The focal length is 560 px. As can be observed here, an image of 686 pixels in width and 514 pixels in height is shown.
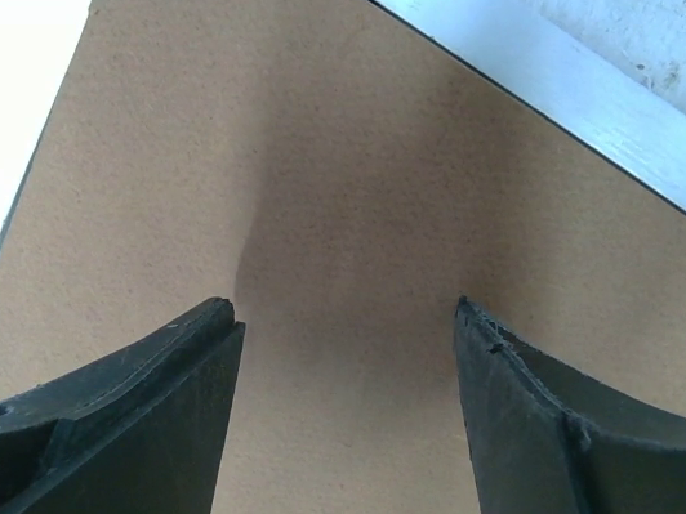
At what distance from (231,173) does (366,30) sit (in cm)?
5.1

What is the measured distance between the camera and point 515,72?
13.0 cm

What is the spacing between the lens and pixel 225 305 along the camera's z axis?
5.41 inches

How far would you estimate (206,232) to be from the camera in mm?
157

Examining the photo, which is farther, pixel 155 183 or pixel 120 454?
pixel 155 183

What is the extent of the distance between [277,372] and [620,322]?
97 mm

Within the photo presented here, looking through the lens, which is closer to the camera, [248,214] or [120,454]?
[120,454]

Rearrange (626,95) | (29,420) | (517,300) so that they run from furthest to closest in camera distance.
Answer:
(517,300)
(626,95)
(29,420)

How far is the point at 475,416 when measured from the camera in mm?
119

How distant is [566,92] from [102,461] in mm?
120

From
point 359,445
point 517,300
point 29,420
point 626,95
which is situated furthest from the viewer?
point 359,445

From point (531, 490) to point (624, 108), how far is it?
93mm

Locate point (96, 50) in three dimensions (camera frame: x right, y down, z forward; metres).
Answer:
(-0.064, -0.053, 0.145)

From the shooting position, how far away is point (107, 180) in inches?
6.17

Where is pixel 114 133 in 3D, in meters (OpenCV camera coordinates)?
(-0.062, -0.033, 0.152)

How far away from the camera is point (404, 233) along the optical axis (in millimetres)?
147

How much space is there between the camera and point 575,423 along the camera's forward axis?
6.9cm

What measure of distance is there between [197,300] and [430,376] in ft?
0.231

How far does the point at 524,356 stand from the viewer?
0.328ft

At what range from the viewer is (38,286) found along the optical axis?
0.172 metres

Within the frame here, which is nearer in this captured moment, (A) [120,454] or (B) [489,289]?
(A) [120,454]

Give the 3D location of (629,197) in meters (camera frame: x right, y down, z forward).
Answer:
(0.070, -0.015, 0.133)

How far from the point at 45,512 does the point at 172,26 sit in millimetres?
116
